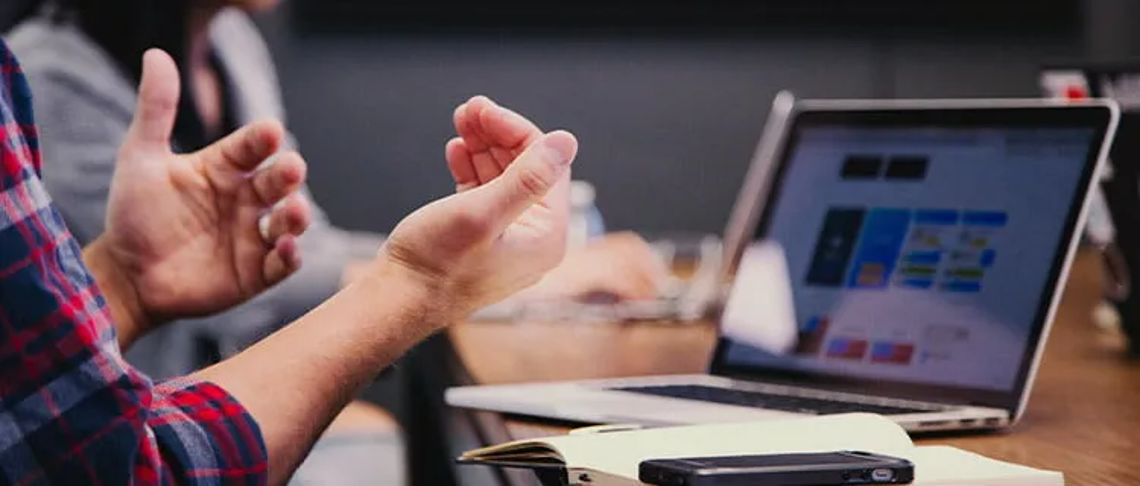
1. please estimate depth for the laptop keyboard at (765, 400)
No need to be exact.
about 1.5 meters
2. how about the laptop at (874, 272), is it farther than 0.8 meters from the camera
yep
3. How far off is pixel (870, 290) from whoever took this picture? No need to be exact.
about 1.6 meters
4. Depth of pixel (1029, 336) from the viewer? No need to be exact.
about 1.4 meters
